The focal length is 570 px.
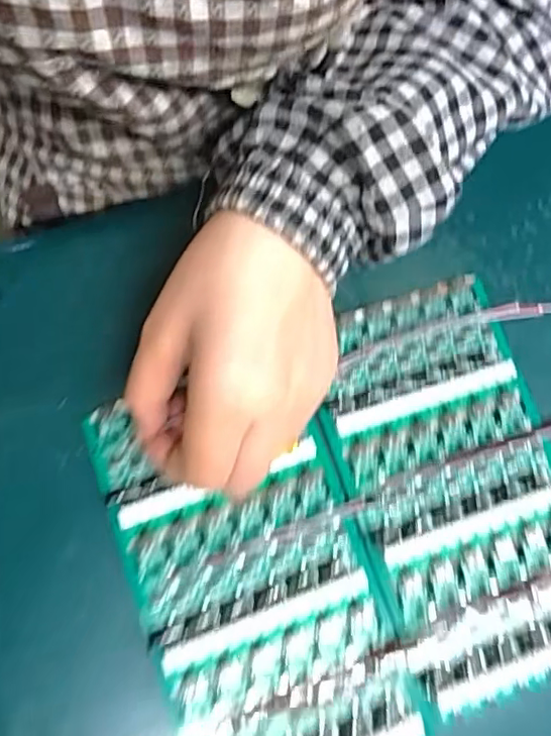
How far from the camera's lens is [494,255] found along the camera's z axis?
12.47 inches

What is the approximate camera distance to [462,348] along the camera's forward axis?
30.0 cm

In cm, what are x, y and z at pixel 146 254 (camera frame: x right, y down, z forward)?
(-6.9, -6.1, 29.6)

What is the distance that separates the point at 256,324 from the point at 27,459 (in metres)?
0.136

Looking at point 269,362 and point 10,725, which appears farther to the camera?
point 10,725

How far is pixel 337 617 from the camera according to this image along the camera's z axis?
0.270m

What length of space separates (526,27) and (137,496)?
29.2 centimetres

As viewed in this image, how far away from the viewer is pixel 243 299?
216mm

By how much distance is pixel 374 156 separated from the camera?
0.217 metres

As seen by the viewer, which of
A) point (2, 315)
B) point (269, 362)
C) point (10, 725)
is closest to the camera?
point (269, 362)

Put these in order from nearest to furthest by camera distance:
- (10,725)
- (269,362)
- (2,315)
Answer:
(269,362), (10,725), (2,315)

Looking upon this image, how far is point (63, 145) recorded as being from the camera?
33.2cm

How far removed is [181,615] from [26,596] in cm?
7.1

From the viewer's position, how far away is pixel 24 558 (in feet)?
0.853

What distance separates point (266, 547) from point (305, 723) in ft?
0.240

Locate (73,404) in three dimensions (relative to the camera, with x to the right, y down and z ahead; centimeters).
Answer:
(-10.0, 1.7, 27.4)

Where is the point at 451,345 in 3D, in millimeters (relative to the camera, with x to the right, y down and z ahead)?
(90, -12, 300)

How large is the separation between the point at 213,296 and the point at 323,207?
0.058m

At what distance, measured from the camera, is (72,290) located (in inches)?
11.26

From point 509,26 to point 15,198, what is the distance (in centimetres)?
32.1

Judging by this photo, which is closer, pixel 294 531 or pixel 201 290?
pixel 201 290

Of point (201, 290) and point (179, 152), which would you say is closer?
point (201, 290)

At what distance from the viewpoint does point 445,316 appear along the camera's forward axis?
303 mm
